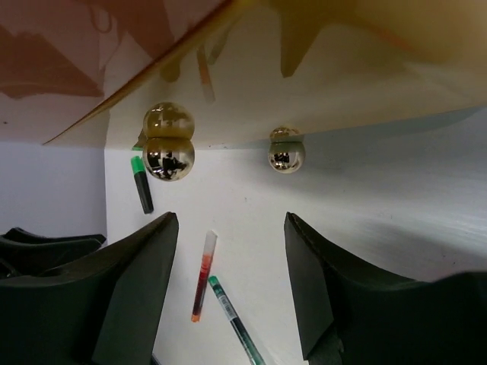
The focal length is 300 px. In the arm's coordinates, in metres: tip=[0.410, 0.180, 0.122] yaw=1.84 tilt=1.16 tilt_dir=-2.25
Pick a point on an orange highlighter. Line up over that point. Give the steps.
Orange highlighter: pixel (210, 242)
Where the gripper would land: (353, 206)
Gap right in the picture ≈ -0.191 m
Gap up in the picture ≈ -0.062 m
Picture right, in the arm's axes = (cos(yaw), sin(yaw)) = (cos(1.84), sin(1.84)) = (-0.266, 0.964)
Picture up, in the arm's axes = (-sin(yaw), cos(yaw)) = (-0.964, -0.266)
Move = gap right × picture right + gap up × picture up = -0.191 × (-0.266, 0.964) + (-0.062) × (-0.964, -0.266) = (0.111, -0.168) m
Goal = tip + move = (0.410, 0.180) + (0.111, -0.168) = (0.521, 0.012) m
Length of the move = √(0.111² + (-0.168)²) = 0.201 m
Lined up before moving (within 0.02 m)? 0.201 ≥ 0.02, so no
